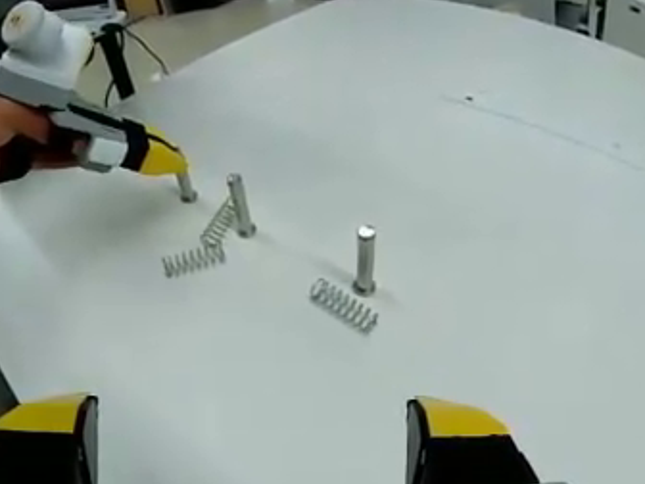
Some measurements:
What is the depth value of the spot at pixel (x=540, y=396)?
0.228 m
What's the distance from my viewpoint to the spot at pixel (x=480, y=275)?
0.301 m
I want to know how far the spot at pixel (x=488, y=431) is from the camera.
0.086 m
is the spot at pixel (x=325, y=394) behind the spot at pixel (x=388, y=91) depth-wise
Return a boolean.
false
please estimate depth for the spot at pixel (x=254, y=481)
0.202 m
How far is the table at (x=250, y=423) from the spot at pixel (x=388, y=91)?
0.457 m
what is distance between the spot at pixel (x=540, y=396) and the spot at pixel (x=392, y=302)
0.128 m
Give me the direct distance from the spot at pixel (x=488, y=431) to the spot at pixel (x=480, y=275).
0.231 m
